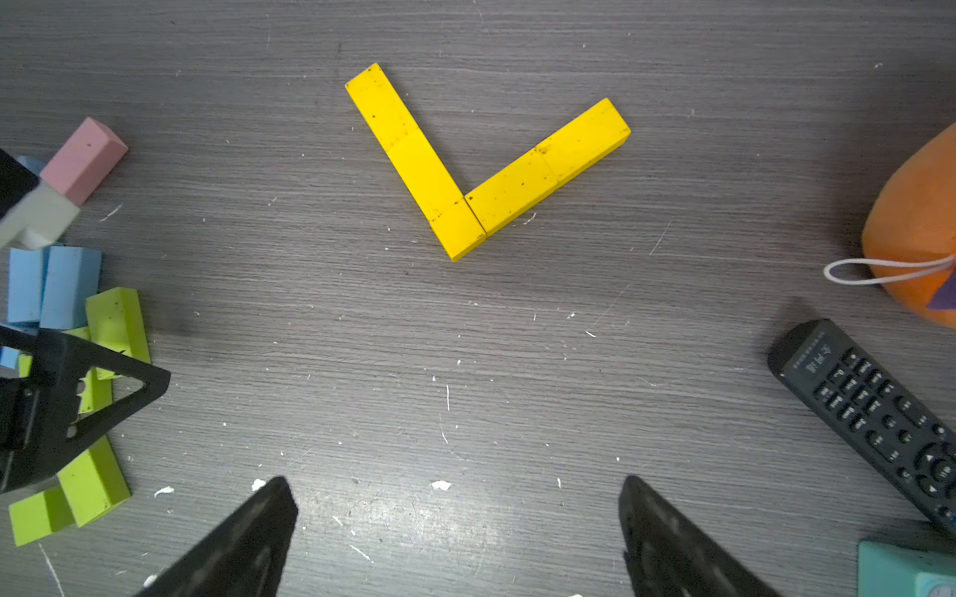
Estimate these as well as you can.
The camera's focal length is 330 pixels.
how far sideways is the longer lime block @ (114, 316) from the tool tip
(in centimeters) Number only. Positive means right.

-26.5

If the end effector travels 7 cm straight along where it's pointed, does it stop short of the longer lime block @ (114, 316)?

Yes.

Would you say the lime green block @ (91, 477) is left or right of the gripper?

left

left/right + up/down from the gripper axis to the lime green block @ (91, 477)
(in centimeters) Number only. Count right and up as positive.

[-27.5, -13.0]

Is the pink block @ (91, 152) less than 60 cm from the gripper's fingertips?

Yes.

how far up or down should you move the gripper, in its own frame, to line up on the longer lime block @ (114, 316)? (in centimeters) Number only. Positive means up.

-3.4

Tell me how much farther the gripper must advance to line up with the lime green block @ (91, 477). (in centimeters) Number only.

10.0

